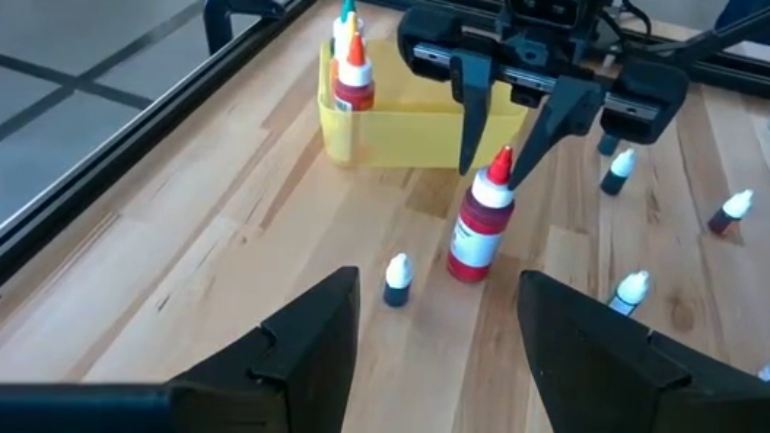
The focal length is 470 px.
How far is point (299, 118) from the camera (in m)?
0.493
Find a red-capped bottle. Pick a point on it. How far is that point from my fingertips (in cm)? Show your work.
Where the fingertips would meet: pixel (448, 294), depth ≈ 11.0 cm
Red-capped bottle: pixel (486, 209), depth ≈ 31.5 cm
Ahead = object depth - fingertip depth = 31.5 - 11.0 = 20.5 cm
Right of the fingertips ≈ 4.4 cm
Down from the fingertips ≈ -2.1 cm
Total distance = √(ahead² + right² + down²) = √(20.5² + 4.4² + (-2.1)²) = 21.1 cm
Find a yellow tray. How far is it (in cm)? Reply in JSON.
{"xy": [403, 134], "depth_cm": 42.3}
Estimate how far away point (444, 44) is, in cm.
33.2
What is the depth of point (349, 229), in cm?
39.5
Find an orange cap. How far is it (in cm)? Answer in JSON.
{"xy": [499, 169], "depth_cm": 31.0}
